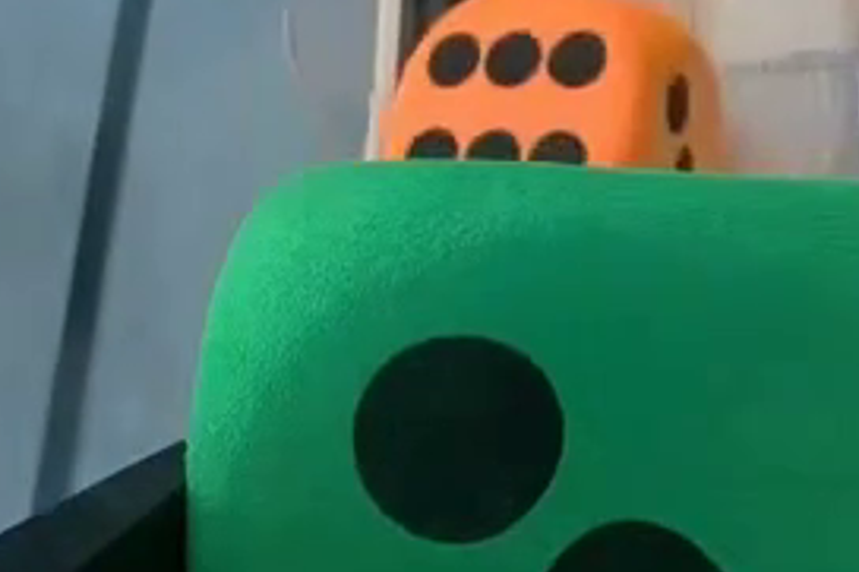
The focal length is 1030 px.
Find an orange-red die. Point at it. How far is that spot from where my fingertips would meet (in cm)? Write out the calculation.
Where the fingertips would meet: pixel (609, 464), depth ≈ 11.0 cm
Orange-red die: pixel (557, 74), depth ≈ 27.1 cm
Ahead = object depth - fingertip depth = 27.1 - 11.0 = 16.1 cm
Right of the fingertips ≈ 0.1 cm
Down from the fingertips ≈ -7.5 cm
Distance = sqrt(ahead^2 + right^2 + down^2) = sqrt(16.1^2 + 0.1^2 + (-7.5)^2) = 17.8 cm
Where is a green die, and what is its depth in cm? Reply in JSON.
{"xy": [626, 510], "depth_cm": 8.2}
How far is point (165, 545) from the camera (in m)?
0.083
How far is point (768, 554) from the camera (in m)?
0.082
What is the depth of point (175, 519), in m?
0.085
